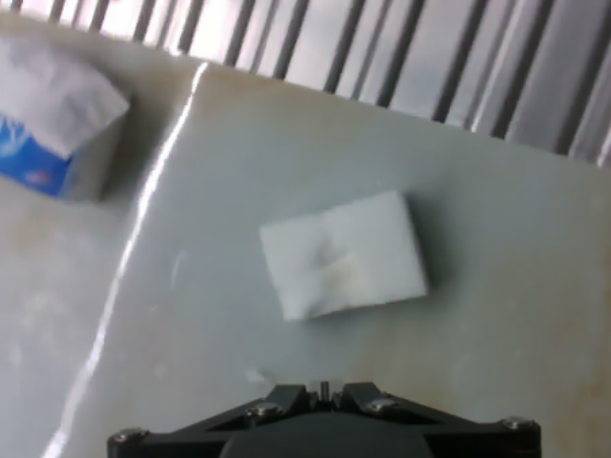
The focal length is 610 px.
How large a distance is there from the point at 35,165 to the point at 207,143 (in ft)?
0.40

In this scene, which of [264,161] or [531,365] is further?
[264,161]

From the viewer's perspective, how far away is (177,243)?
465 millimetres

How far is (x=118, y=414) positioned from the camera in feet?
1.58

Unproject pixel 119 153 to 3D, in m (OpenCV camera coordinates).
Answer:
(-0.143, -0.059, 0.480)

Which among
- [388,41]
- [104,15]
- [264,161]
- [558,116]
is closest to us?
[558,116]

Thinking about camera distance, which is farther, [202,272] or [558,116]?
[202,272]

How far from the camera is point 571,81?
0.38 m

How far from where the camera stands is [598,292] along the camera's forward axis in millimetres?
373

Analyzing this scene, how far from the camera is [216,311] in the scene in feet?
1.50

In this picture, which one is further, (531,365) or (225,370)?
(225,370)

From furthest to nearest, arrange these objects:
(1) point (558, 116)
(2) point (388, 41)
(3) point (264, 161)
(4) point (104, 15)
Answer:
1. (4) point (104, 15)
2. (3) point (264, 161)
3. (2) point (388, 41)
4. (1) point (558, 116)

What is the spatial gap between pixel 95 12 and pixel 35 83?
0.279 ft

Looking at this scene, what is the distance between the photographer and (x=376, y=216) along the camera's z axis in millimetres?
390

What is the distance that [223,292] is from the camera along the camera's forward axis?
0.45m

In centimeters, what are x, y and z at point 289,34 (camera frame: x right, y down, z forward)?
(-1.1, -13.9, 43.7)

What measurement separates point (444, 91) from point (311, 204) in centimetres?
11.9

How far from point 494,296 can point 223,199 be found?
20.4 centimetres

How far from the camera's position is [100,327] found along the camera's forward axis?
0.49 m

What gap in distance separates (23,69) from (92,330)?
0.658ft

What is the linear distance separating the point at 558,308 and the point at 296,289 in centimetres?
16.9

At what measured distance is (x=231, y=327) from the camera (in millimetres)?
452

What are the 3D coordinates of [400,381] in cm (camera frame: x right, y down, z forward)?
(6.5, 10.4, 41.2)
